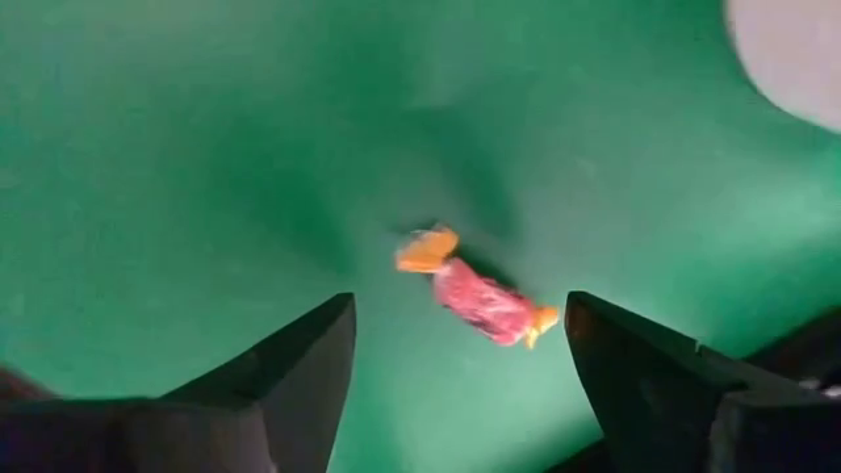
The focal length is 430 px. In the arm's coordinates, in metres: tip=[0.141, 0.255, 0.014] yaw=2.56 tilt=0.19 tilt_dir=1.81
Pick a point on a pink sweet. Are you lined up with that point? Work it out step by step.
Pink sweet: at (485, 301)
Spot straight below the gripper: (460, 282)
Error right in the picture ~ 0.007 m
Error up in the picture ~ -0.006 m
Picture right, in the arm's axes = (cos(yaw), sin(yaw)) = (cos(2.56), sin(2.56)) = (-0.836, 0.549)
Picture up, in the arm's axes = (-sin(yaw), cos(yaw)) = (-0.549, -0.836)
Move = error right * picture right + error up * picture up = 0.007 * (-0.836, 0.549) + (-0.006) * (-0.549, -0.836) = (-0.003, 0.009) m
Target = tip + move = (0.141, 0.255) + (-0.003, 0.009) = (0.138, 0.264) m
Length of the move = sqrt((-0.003)**2 + 0.009**2) = 0.009 m
Lined up (within 0.02 m)? 0.009 < 0.02, so yes
